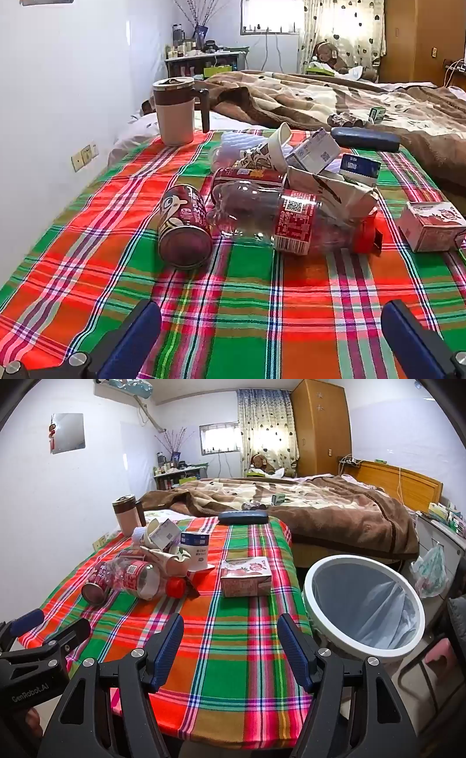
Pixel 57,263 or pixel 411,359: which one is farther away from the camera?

Looks like pixel 57,263.

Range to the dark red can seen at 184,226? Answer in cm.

Roughly 23.0 cm.

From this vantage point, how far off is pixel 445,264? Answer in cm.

20.8 cm or so.

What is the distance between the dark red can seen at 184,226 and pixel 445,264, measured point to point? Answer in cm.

approx 26.7 cm

